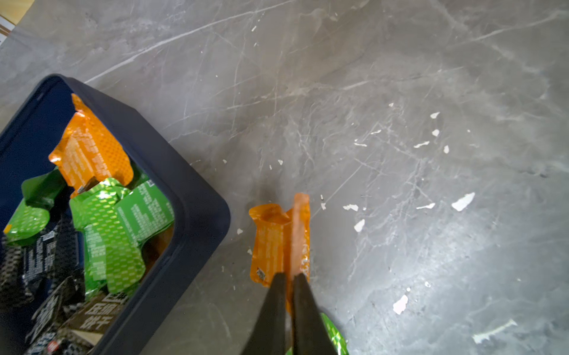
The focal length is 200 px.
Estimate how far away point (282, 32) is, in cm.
19.2
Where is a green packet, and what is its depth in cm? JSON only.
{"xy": [145, 211], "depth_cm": 13.8}
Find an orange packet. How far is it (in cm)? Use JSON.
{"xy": [89, 157], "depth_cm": 15.4}
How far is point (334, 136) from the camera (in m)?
0.17
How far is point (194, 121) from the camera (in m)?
0.20
